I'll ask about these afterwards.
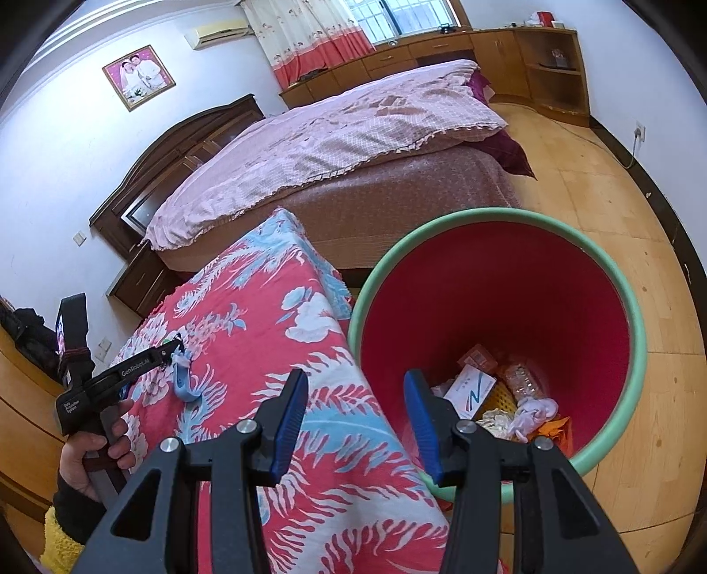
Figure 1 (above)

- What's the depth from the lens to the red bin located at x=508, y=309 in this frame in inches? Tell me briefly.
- Around 11.6in.
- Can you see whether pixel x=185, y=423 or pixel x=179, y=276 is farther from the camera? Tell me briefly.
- Pixel x=179, y=276, by depth.
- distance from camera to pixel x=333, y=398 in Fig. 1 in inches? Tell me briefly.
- Approximately 6.3in.
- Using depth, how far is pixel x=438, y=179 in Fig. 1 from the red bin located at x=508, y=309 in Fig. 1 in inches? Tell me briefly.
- Best guess: 14.4in.
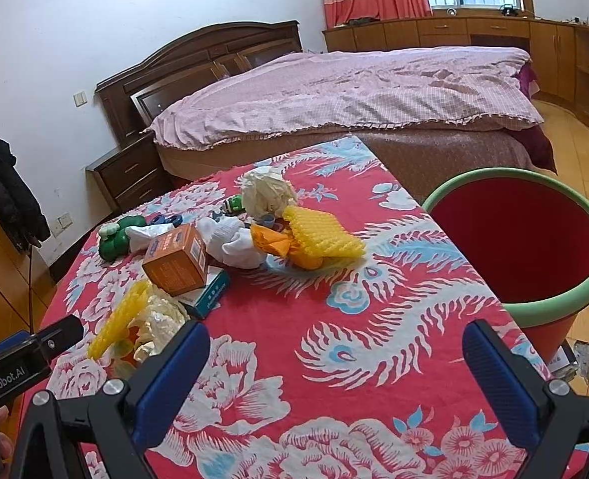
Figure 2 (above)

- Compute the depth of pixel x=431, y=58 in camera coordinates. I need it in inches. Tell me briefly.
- Roughly 56.0in from the viewpoint.
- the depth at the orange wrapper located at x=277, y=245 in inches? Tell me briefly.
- Maybe 10.3in.
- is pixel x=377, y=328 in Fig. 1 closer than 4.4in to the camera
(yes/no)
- no
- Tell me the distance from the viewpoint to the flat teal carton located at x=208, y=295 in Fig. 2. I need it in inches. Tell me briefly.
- Depth: 10.7in.
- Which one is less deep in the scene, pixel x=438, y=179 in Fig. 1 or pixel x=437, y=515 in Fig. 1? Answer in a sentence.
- It looks like pixel x=437, y=515 in Fig. 1 is nearer.
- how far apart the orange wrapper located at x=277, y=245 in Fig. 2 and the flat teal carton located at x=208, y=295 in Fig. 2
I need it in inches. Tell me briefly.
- About 3.2in apart.
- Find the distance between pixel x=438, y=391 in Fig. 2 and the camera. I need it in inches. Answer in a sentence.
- The depth is 6.2in.
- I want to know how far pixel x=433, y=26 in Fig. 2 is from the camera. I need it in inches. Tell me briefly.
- About 87.8in from the camera.
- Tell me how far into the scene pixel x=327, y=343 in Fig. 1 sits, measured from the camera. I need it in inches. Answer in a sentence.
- It's 7.4in away.
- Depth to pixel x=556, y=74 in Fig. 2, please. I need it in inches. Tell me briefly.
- Roughly 61.8in from the viewpoint.
